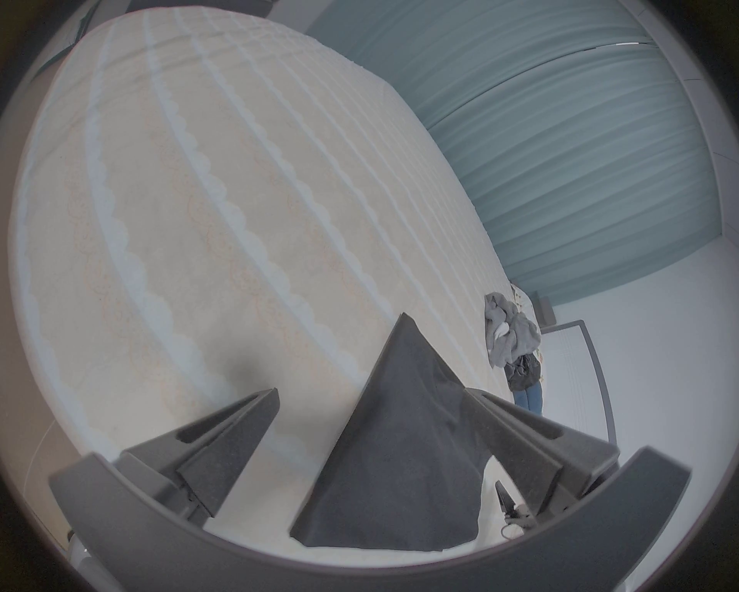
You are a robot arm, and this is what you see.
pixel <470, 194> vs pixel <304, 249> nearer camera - Pixel <304, 249>
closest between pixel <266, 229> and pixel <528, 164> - Pixel <266, 229>
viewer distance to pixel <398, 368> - 180 mm
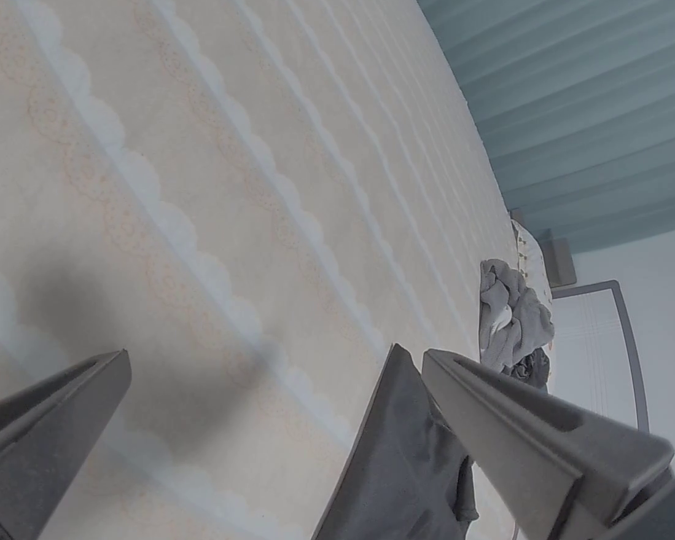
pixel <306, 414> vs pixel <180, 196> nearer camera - Pixel <180, 196>
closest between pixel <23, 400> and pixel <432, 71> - Pixel <23, 400>
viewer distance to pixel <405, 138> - 395 mm
